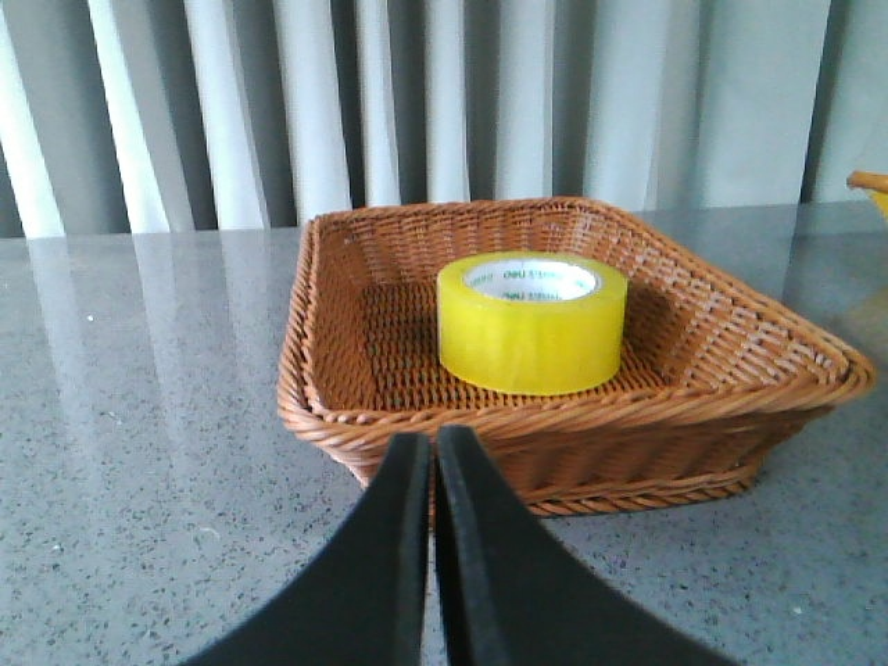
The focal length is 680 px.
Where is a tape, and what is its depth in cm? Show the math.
Location: (529, 319)
Endpoints: (439, 323), (622, 323)
Apparent span = 622 - 439 = 183 px
Physical span: about 10.4 cm
Distance = focal length * physical span / apparent span = 680 * 10.4 / 183 = 38.6 cm
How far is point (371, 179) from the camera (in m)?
0.756
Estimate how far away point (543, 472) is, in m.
0.275
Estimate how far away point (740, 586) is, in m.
0.257
